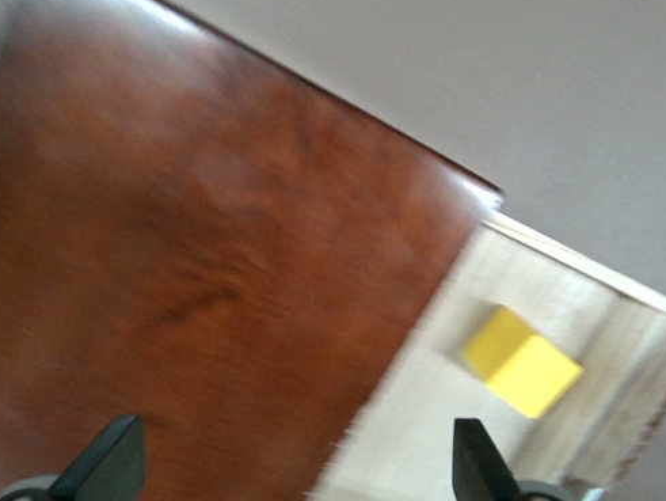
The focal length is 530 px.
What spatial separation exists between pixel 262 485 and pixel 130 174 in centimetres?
19.2

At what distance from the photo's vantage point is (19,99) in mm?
257

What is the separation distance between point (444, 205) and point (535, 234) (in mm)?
113

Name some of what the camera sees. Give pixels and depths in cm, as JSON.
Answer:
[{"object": "box", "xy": [193, 254], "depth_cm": 27.6}, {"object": "block", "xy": [522, 357], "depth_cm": 35.3}]

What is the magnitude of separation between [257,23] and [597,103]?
0.310 metres

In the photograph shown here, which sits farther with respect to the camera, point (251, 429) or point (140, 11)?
point (251, 429)

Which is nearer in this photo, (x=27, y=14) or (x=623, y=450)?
(x=27, y=14)

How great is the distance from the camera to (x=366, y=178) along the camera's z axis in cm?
26.9

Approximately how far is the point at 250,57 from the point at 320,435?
0.682ft

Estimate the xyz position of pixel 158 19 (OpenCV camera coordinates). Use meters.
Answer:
(-0.084, -0.111, 0.250)

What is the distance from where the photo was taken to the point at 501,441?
1.399 feet

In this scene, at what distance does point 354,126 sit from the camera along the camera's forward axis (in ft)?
0.862

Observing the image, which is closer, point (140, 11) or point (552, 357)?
point (140, 11)

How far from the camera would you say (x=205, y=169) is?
10.47 inches

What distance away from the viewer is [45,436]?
0.983 ft

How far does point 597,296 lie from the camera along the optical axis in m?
0.403

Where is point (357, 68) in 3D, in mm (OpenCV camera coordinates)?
(21, -159, 458)

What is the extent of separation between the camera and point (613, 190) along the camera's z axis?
48.8 cm
